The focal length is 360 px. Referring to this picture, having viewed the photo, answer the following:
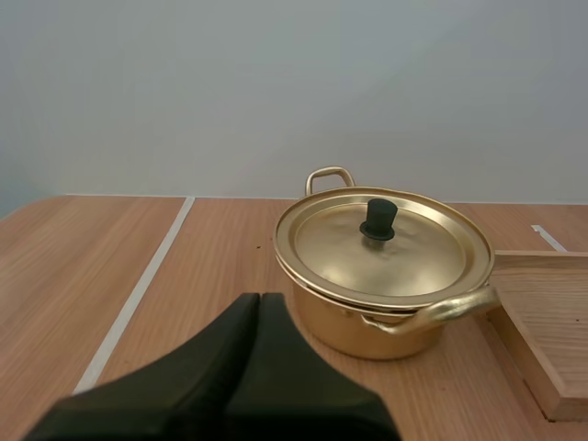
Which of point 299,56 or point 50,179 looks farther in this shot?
point 50,179

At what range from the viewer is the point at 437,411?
23.5cm

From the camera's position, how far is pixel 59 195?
1.609 feet

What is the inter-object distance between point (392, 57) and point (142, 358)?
38.8cm

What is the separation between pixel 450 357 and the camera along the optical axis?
0.893 feet

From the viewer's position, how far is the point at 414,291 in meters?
0.23

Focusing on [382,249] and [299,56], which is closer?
[382,249]

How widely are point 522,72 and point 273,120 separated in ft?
0.97

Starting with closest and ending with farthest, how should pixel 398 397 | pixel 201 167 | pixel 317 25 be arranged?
1. pixel 398 397
2. pixel 317 25
3. pixel 201 167

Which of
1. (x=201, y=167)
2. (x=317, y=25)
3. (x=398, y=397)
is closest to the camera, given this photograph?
(x=398, y=397)

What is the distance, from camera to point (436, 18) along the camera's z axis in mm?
380

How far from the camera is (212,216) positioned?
44.9 centimetres

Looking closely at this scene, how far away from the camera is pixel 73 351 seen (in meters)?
0.27

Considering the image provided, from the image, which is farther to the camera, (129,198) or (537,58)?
(129,198)

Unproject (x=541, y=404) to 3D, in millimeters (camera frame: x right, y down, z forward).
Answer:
(162, 125, 238)

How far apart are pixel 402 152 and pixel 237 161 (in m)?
0.21

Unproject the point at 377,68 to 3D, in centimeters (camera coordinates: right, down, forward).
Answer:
(8.8, -17.3, 40.8)

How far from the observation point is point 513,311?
282mm

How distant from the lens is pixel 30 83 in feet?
1.37

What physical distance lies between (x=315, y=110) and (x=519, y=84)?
24.1 cm

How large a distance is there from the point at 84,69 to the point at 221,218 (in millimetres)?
234

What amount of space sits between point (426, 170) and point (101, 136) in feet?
1.39

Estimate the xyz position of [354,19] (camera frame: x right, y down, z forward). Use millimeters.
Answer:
(58, -215, 381)
